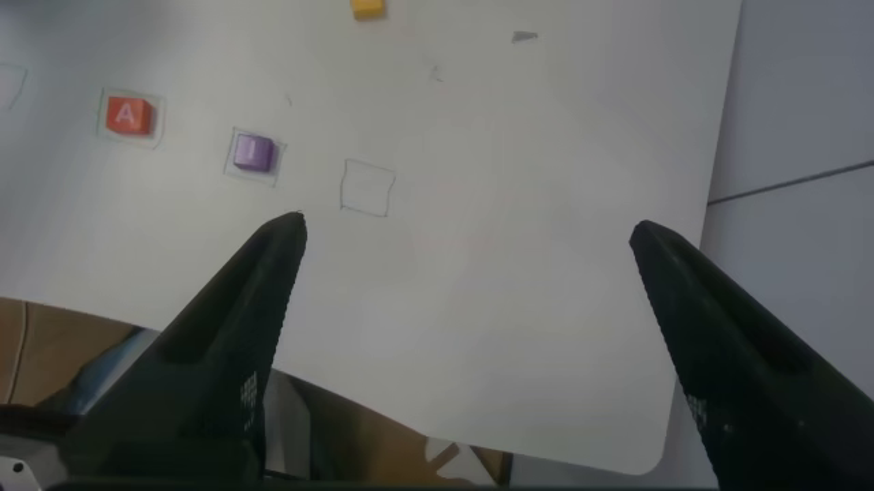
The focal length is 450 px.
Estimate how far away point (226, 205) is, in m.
0.418
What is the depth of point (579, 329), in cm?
45.7
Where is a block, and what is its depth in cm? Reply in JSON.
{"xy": [129, 109], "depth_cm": 39.6}
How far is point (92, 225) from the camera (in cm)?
40.0
